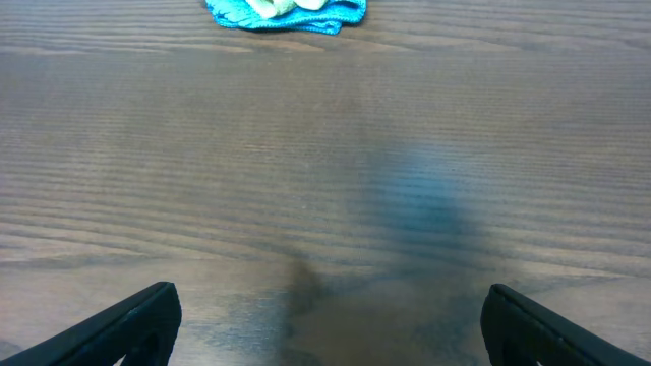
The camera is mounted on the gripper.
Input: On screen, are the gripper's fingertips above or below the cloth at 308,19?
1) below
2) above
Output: 1) below
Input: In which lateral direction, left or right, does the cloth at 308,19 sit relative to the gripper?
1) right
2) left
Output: 2) left
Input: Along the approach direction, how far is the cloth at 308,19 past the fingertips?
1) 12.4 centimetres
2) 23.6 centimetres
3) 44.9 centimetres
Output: 2) 23.6 centimetres
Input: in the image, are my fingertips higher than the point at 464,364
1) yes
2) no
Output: 1) yes
